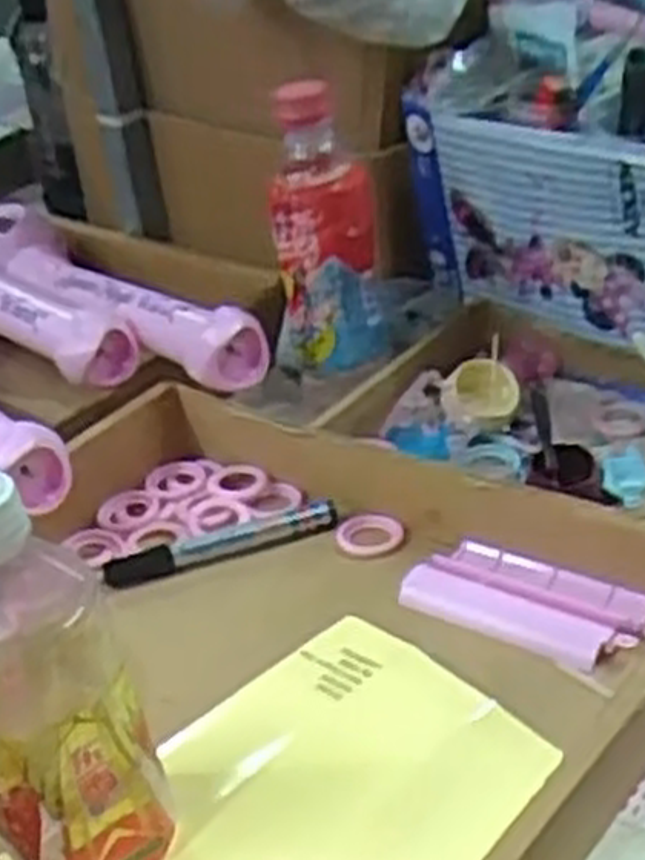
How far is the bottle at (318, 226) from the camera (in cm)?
73.3
